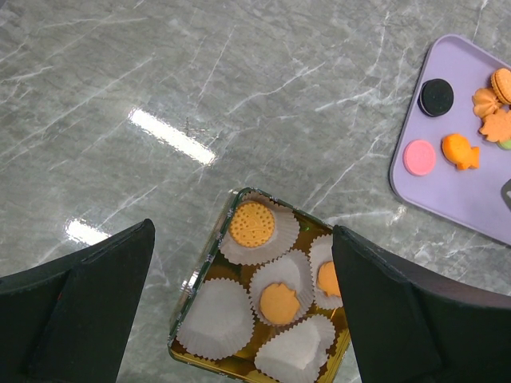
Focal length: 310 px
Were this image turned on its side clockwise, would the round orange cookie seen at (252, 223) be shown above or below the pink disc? above
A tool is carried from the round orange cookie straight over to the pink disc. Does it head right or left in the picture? right
